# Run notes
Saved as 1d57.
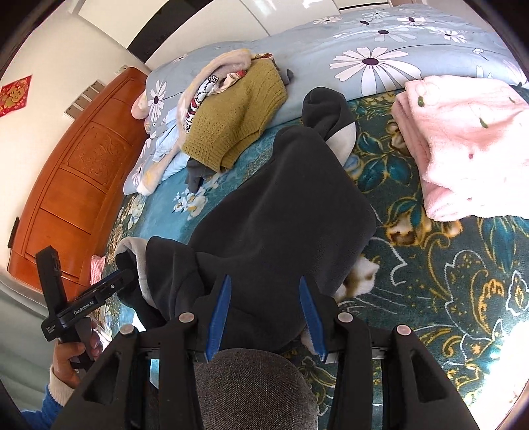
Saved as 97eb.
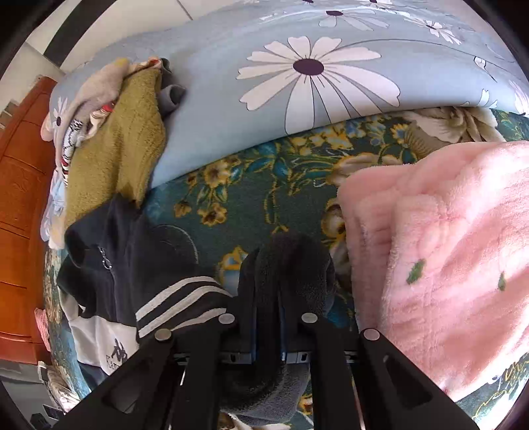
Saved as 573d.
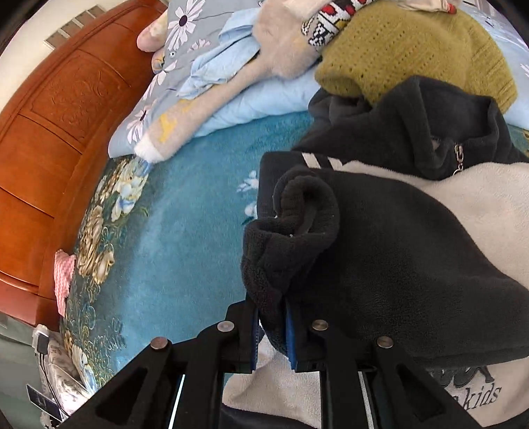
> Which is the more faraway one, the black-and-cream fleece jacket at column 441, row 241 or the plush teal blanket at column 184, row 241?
plush teal blanket
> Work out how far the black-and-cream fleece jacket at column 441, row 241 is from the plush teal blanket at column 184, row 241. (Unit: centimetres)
29.1
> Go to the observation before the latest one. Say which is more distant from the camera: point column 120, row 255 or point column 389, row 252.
point column 120, row 255
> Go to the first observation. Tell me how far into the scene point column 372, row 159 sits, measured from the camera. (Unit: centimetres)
26.2
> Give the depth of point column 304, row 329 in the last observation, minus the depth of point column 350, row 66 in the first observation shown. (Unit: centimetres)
-23.3
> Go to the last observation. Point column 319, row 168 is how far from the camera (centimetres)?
16.6
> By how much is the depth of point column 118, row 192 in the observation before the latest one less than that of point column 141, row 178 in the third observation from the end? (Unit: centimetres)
48.1
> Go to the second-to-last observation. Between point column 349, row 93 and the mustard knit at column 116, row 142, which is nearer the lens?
point column 349, row 93
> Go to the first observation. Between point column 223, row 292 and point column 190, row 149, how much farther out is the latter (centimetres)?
35.2
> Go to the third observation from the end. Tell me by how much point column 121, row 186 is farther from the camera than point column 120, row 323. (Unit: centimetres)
54.0
